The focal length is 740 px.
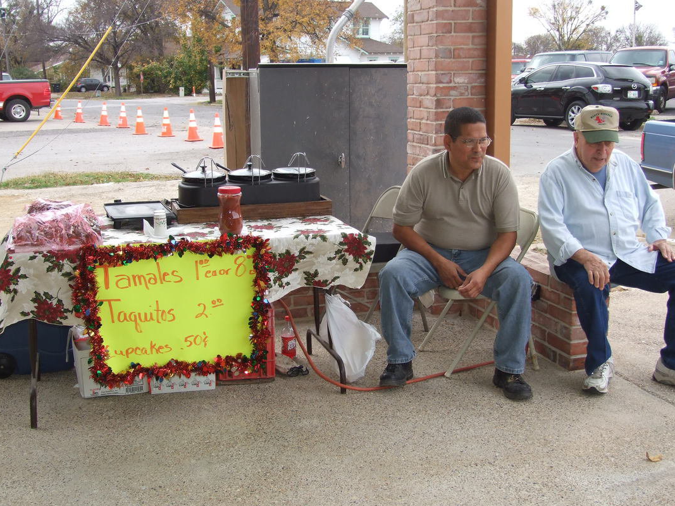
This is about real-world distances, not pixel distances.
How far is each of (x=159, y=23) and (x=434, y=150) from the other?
140ft

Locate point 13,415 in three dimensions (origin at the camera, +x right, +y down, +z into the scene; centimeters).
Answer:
(-153, 77, 351)

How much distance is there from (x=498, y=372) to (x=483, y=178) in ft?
3.28

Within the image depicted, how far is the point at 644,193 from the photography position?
388cm

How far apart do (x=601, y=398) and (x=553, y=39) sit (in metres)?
45.8

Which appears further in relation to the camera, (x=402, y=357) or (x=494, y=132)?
(x=494, y=132)

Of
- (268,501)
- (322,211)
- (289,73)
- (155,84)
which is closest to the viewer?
(268,501)

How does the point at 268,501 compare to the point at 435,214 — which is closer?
the point at 268,501

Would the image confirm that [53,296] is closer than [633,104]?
Yes

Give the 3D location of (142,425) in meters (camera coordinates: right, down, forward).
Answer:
(-0.90, 0.80, 3.41)

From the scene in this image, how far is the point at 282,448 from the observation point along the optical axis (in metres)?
3.20

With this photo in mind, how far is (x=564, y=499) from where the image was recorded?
2.78m

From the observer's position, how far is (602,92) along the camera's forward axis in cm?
1626

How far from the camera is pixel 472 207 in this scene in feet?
12.6

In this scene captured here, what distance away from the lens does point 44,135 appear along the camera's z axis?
19.2 m

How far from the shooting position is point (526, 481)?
291cm

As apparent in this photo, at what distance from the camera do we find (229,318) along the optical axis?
3.57 meters

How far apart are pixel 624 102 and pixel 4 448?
16026 mm

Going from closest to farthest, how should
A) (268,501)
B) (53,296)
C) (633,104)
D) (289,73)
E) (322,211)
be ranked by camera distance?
(268,501), (53,296), (322,211), (289,73), (633,104)

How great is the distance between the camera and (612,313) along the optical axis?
16.2ft

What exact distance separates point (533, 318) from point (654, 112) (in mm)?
19051

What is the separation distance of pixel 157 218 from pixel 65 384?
1.05 m

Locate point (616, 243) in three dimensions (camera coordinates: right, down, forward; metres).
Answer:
(1.41, -0.05, 3.72)
